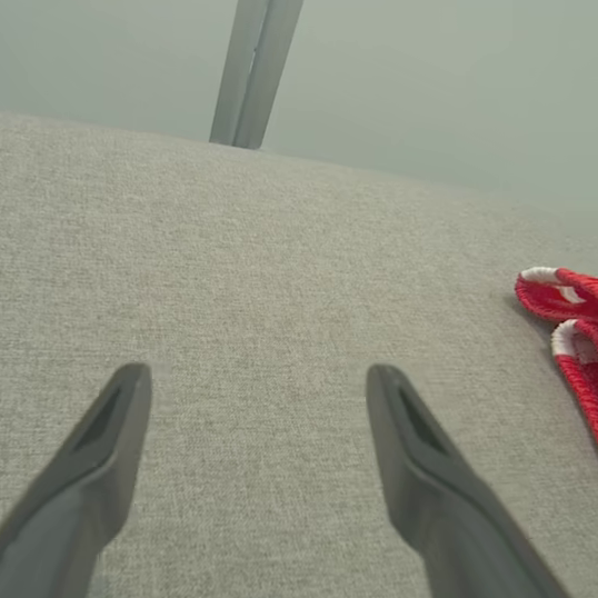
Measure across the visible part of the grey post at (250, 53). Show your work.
Actual size ≈ 7.0 cm
Edge pixels: (228, 49), (284, 61)
Size in pixels = sqrt((284 - 228)^2 + (61 - 49)^2) = 57 px
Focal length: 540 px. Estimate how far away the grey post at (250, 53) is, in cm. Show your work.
Depth = focal length * actual size / size in pixels = 540 * 7.0 / 57 = 66.3 cm
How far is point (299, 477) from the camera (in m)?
0.187
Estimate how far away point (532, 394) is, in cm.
25.2
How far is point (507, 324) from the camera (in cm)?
28.8
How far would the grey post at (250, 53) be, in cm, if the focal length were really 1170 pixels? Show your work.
Depth = focal length * actual size / size in pixels = 1170 * 7.0 / 57 = 143.7 cm
